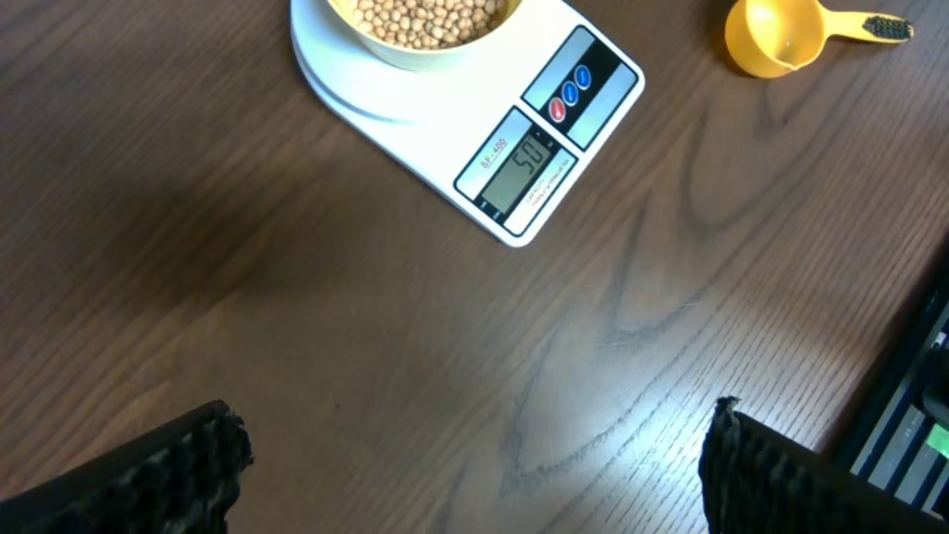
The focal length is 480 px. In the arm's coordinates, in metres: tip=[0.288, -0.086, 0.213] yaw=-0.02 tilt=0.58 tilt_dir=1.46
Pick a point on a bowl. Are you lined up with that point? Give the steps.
Bowl: pixel (412, 60)
Spot straight below the gripper: (458, 360)
Gap right in the picture: about -0.028 m
Gap up in the picture: about 0.163 m
Picture right, in the arm's axes = (cos(yaw), sin(yaw)) = (cos(-0.02), sin(-0.02)) = (1.000, -0.020)
Picture up, in the arm's axes = (-sin(yaw), cos(yaw)) = (0.020, 1.000)
Move = gap right * picture right + gap up * picture up = -0.028 * (1.000, -0.020) + 0.163 * (0.020, 1.000) = (-0.025, 0.164) m
Target = tip + move = (0.288, -0.086) + (-0.025, 0.164) = (0.263, 0.078) m
Distance to move = sqrt((-0.025)^2 + 0.164^2) = 0.166 m
Lined up (within 0.02 m)? 0.166 >= 0.02, so no
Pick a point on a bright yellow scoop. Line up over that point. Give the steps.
Bright yellow scoop: pixel (779, 30)
Spot straight below the gripper: (458, 360)
Gap right in the picture: about 0.223 m
Gap up in the picture: about 0.232 m
Picture right, in the arm's axes = (cos(yaw), sin(yaw)) = (cos(-0.02), sin(-0.02)) = (1.000, -0.020)
Picture up, in the arm's axes = (-sin(yaw), cos(yaw)) = (0.020, 1.000)
Move = gap right * picture right + gap up * picture up = 0.223 * (1.000, -0.020) + 0.232 * (0.020, 1.000) = (0.228, 0.228) m
Target = tip + move = (0.288, -0.086) + (0.228, 0.228) = (0.516, 0.142) m
Distance to move = sqrt(0.228^2 + 0.228^2) = 0.322 m
Lined up before the move (within 0.02 m)? 0.322 >= 0.02, so no
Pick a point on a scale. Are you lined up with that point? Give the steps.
Scale: pixel (496, 125)
Spot straight below the gripper: (458, 360)
Gap right in the picture: about 0.021 m
Gap up in the picture: about 0.149 m
Picture right, in the arm's axes = (cos(yaw), sin(yaw)) = (cos(-0.02), sin(-0.02)) = (1.000, -0.020)
Picture up, in the arm's axes = (-sin(yaw), cos(yaw)) = (0.020, 1.000)
Move = gap right * picture right + gap up * picture up = 0.021 * (1.000, -0.020) + 0.149 * (0.020, 1.000) = (0.024, 0.149) m
Target = tip + move = (0.288, -0.086) + (0.024, 0.149) = (0.312, 0.063) m
Distance to move = sqrt(0.024^2 + 0.149^2) = 0.151 m
Lined up (within 0.02 m)? 0.151 >= 0.02, so no
